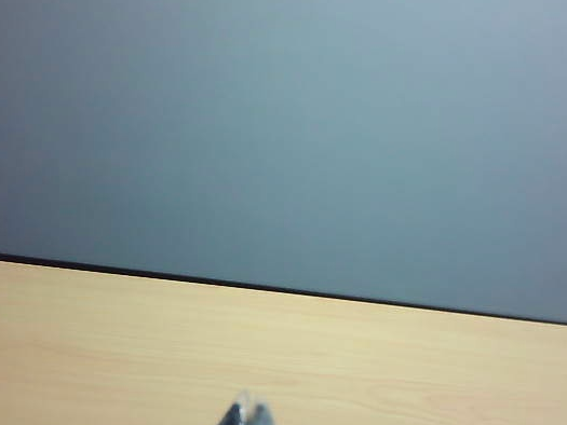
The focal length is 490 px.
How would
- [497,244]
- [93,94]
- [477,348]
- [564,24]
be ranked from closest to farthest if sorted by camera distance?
[477,348] → [564,24] → [93,94] → [497,244]

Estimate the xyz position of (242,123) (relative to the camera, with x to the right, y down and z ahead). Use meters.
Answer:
(-0.075, -0.162, 0.900)

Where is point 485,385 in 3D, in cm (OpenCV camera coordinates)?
(24.8, 21.3, 59.4)

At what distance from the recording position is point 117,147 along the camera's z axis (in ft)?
3.07

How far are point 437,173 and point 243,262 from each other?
1.447 feet

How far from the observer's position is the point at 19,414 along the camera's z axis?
19.61 inches

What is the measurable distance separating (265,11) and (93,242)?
595 millimetres

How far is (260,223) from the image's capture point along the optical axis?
100.4cm

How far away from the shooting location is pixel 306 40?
815mm

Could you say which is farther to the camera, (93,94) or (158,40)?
(93,94)

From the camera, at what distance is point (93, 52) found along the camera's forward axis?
0.84 meters

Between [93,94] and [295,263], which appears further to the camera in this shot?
[295,263]

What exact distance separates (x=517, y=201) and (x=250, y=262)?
554 millimetres

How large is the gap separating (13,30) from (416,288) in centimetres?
90.5

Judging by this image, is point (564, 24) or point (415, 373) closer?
point (415, 373)

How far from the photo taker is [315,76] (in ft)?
2.77

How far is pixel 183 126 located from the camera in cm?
90.7

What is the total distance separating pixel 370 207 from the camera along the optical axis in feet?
3.20

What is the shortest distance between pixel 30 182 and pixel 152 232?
0.25 meters

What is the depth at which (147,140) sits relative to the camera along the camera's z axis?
0.93 meters

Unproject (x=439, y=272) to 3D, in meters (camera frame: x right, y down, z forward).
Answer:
(0.334, 0.129, 1.045)

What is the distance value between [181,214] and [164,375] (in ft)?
1.58

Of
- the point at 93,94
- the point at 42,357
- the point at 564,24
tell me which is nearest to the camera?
the point at 42,357
